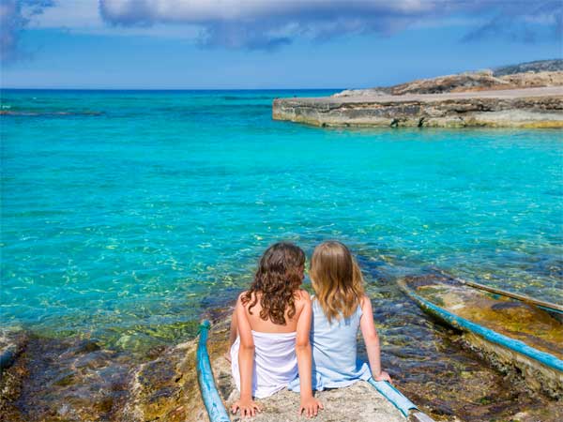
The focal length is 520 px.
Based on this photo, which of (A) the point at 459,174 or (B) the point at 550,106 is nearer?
(A) the point at 459,174

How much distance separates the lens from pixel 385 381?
4.16 meters

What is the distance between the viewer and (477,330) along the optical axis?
5.89 meters

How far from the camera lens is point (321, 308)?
396cm

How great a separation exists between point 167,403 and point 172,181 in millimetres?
13218

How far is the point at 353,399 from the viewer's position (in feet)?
12.9

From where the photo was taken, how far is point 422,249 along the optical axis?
1028cm

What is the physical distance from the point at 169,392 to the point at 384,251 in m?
5.94

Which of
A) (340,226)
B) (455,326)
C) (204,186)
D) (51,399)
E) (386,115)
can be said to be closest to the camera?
(51,399)

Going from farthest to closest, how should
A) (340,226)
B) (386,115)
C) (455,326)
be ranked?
(386,115) > (340,226) > (455,326)

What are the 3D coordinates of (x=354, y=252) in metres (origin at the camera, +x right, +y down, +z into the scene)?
(1.39, 0.80, 10.02)

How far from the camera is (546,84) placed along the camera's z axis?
4609 cm

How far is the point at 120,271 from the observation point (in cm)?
923

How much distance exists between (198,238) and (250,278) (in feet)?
8.99

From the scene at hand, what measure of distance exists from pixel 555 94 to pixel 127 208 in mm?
26910

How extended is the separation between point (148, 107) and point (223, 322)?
61.6 metres

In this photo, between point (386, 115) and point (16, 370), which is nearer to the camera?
point (16, 370)

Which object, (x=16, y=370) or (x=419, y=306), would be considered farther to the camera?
(x=419, y=306)

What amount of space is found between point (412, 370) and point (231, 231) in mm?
6793

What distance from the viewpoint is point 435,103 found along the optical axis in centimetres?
3212

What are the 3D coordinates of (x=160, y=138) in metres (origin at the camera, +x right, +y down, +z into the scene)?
(-7.02, -4.23, 30.47)

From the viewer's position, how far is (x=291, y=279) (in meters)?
3.65

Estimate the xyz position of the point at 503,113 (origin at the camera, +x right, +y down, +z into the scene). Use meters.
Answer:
(13.06, -5.71, 30.80)
